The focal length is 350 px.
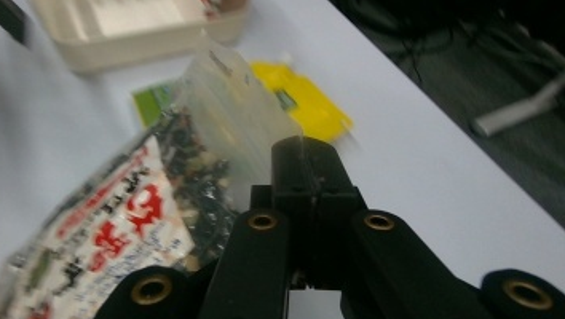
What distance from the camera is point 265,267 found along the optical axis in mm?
59

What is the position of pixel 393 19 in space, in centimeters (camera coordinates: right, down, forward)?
(52.9, -66.8, 166.4)

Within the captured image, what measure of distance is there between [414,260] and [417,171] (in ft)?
1.16

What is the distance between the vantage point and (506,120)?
1.43 m

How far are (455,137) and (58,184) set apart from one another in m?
0.44

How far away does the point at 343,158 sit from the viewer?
1.252 feet

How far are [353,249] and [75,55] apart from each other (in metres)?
0.38

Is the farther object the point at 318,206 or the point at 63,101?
the point at 63,101

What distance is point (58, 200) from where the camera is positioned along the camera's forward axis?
294 mm

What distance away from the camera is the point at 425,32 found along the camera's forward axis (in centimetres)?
166.7

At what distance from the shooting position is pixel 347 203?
0.08 meters

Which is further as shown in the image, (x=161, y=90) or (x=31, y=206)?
(x=161, y=90)

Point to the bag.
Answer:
(120,232)

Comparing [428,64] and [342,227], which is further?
[428,64]

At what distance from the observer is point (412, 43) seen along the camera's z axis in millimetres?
1654

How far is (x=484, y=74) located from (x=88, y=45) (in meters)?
1.73

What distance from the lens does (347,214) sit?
8.0cm

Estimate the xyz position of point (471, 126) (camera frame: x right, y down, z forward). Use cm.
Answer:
(74.8, -13.0, 140.3)
